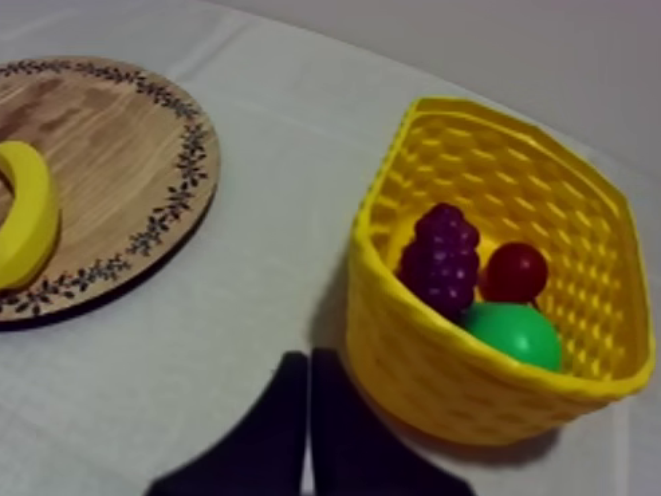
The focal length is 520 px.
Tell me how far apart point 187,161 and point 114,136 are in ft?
0.23

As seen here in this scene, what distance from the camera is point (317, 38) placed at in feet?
1.92

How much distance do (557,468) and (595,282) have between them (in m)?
0.13

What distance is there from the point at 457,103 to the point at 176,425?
27.3cm

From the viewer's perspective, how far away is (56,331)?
0.874ft

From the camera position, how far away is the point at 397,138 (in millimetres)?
289

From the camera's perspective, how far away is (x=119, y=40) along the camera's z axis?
0.49 meters

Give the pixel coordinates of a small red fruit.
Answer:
[516, 272]

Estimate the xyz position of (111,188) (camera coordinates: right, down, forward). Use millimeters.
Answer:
(-154, -42, 344)

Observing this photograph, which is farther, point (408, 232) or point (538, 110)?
point (538, 110)

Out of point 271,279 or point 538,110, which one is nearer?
point 271,279

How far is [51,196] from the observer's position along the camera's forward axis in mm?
289

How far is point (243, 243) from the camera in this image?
347mm

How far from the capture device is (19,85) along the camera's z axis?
39.9 centimetres

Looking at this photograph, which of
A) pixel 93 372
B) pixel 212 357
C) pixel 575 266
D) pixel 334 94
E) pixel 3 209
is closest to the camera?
pixel 93 372

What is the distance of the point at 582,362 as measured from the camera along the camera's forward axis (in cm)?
29.5

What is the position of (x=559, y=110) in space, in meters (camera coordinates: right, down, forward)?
(0.283, -0.170, 0.584)

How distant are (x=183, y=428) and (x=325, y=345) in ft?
0.33

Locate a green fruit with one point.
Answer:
(512, 333)
